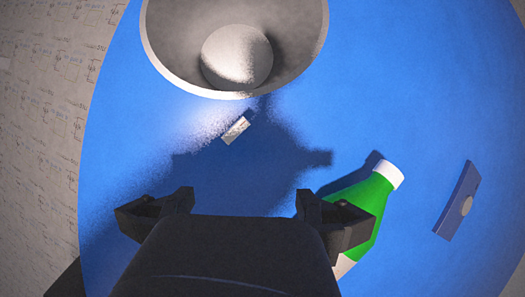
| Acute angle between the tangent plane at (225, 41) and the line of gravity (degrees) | 90 |
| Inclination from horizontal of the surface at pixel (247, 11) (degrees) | 85 |
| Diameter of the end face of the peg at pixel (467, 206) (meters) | 0.03 |
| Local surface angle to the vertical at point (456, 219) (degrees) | 90 |
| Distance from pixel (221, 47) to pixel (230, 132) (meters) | 0.08 |
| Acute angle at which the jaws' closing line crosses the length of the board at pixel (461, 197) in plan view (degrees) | 61 |
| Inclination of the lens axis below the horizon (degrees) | 79 |
